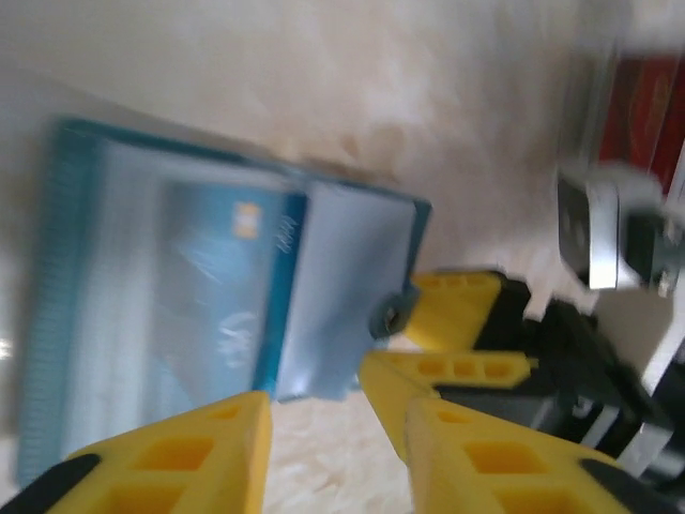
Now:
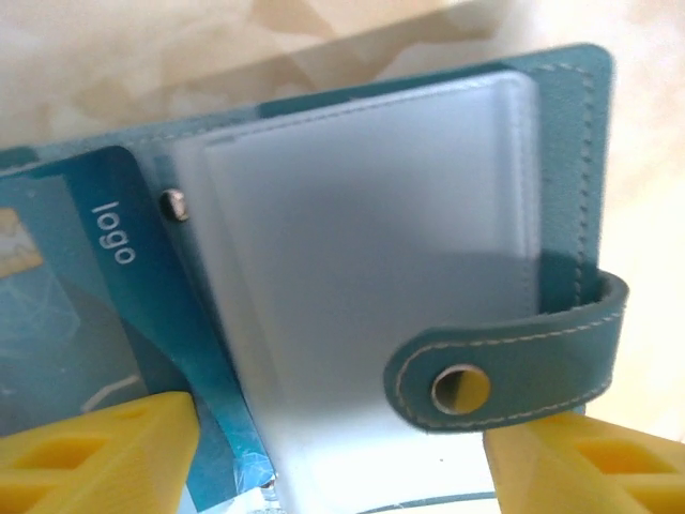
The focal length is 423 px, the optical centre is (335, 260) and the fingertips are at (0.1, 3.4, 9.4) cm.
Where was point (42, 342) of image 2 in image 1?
[231, 279]
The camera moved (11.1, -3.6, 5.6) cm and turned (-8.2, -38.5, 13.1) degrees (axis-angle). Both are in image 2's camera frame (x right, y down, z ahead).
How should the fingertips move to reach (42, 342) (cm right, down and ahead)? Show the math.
In image 1: (231, 279)
Lens distortion: small
Without the rotation = (231, 279) rotated by (8.2, 38.5, -13.1) degrees = (527, 205)
Parallax in x = 527 - 42 = 485 px
Pixels from centre = 527 - 335 = 192 px
Depth = (focal length × move right - pixels from centre × move ahead) / parallax = (423 × 11.1 - 192 × 5.6) / 485 = (4695.3 - 1075.2) / 485 = 3620.1 / 485 = 7.5 cm
Right of the camera = (x - centre x) × depth / focal length = (42 - 335) × 7.5 / 423 = -5.2 cm
Down from the camera = (y - centre y) × depth / focal length = (342 - 260) × 7.5 / 423 = 1.5 cm
Offset = (right, down, depth) - fingertips = (-5.2, 1.5, 7.5) - (0.1, 3.4, 9.4) = (-5.3, -1.9, -1.9) cm
Between the fingers? no
